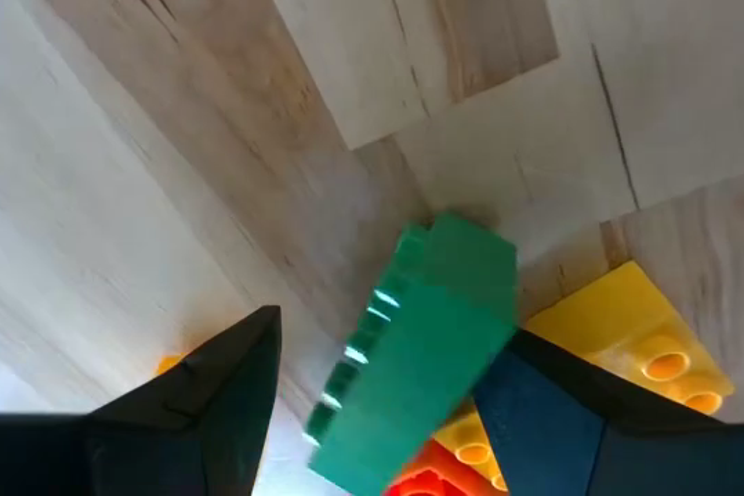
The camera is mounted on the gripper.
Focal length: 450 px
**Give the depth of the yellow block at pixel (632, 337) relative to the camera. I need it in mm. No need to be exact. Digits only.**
97

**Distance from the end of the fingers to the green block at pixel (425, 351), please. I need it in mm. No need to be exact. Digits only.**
24

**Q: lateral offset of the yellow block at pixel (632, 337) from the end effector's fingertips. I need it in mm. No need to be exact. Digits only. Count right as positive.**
55

